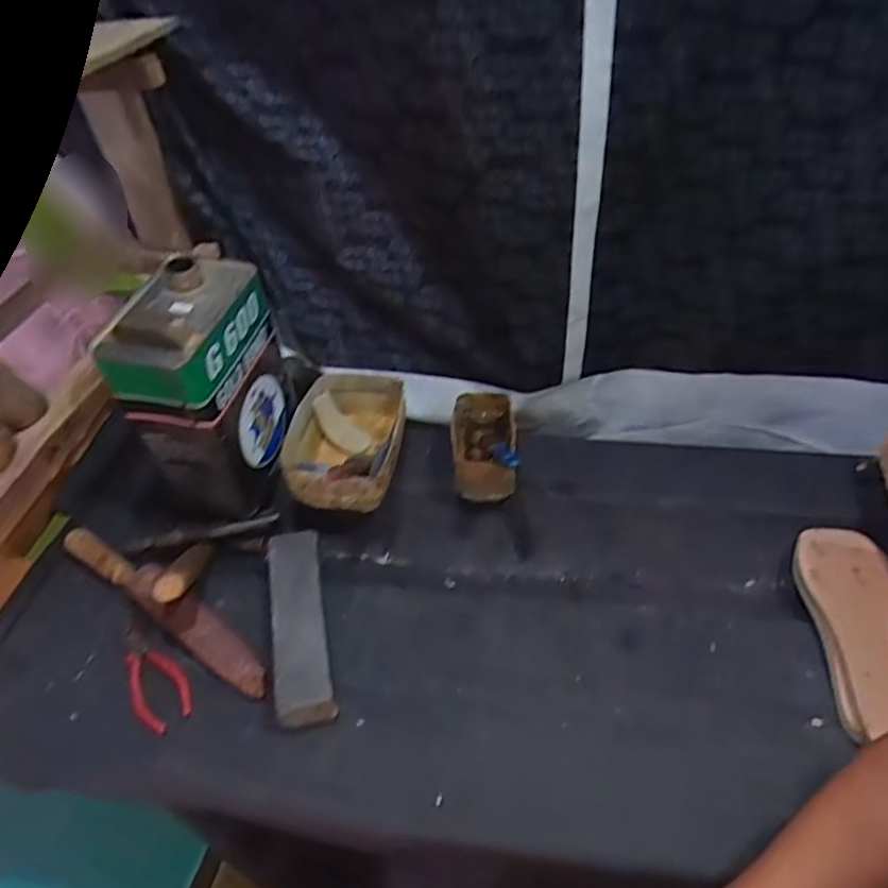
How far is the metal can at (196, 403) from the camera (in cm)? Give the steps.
Opposite edges: (144, 285), (270, 498)
Actual span ≈ 27.2 cm
Span in pixels = √((270 − 144)² + (498 − 285)²) = 247 px
Focal length ≈ 650 px
Depth = focal length × actual span / span in pixels = 650 × 27.2 / 247 = 71.6 cm
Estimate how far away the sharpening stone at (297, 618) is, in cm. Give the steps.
Opposite edges: (284, 533), (308, 726)
Actual span ≈ 19.0 cm
Span in pixels = √((308 − 284)² + (726 − 533)²) = 194 px
Depth = focal length × actual span / span in pixels = 650 × 19.0 / 194 = 63.7 cm
